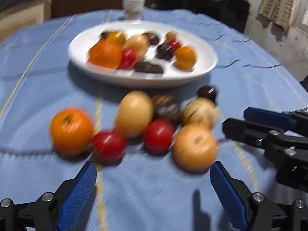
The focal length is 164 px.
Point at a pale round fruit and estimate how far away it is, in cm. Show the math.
Pixel: (134, 113)
Endpoints: (119, 104), (148, 124)
Size in pixels = √((148 - 119)² + (124 - 104)²) = 35 px
Real size ≈ 3.3 cm
Depth = focal length · real size / size in pixels = 164 · 3.3 / 35 = 15.5 cm
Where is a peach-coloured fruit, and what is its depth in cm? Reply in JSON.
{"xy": [194, 147], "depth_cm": 13.7}
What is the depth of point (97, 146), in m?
0.131
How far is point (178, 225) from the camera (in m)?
0.114
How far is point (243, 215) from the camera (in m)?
0.062
